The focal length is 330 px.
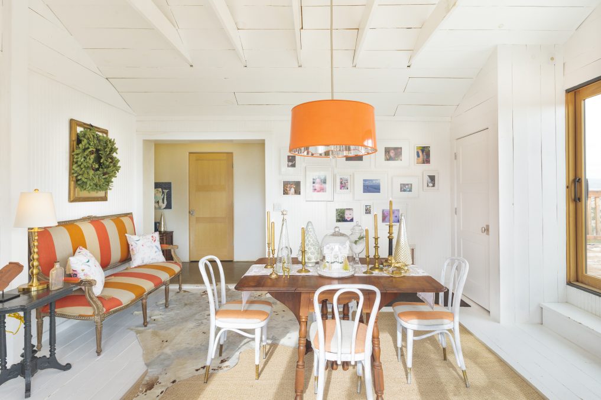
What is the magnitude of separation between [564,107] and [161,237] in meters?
5.51

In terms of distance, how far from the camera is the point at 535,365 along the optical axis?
2367 mm

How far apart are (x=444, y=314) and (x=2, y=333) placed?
2882 millimetres

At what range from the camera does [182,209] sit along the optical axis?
19.9ft

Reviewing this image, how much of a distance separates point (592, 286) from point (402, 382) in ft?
6.92

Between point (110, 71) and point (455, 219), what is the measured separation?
453cm

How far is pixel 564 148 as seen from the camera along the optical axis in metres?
3.11

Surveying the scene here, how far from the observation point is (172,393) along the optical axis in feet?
6.88

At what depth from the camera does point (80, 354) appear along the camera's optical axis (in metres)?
2.60

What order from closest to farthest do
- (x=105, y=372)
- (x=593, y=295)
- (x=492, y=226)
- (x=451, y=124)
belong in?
(x=105, y=372), (x=593, y=295), (x=492, y=226), (x=451, y=124)

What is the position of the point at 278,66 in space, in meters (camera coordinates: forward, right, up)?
(3.61, -0.25, 1.48)

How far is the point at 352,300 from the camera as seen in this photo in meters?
2.10

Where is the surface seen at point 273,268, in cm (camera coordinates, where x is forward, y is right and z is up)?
(261, -22, -55)

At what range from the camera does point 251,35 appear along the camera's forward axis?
10.5 ft

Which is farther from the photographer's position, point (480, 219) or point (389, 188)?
point (389, 188)

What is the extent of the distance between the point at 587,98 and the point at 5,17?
475cm

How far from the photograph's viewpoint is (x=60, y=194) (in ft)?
10.2

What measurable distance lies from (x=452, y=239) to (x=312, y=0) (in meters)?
3.34

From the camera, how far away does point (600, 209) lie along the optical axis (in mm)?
2889

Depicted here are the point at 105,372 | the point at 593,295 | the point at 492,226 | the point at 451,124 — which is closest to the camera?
the point at 105,372

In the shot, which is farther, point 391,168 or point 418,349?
point 391,168

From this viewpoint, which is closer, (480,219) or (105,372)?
(105,372)

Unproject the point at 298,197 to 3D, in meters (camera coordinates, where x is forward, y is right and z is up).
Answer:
(4.44, -0.03, 0.03)
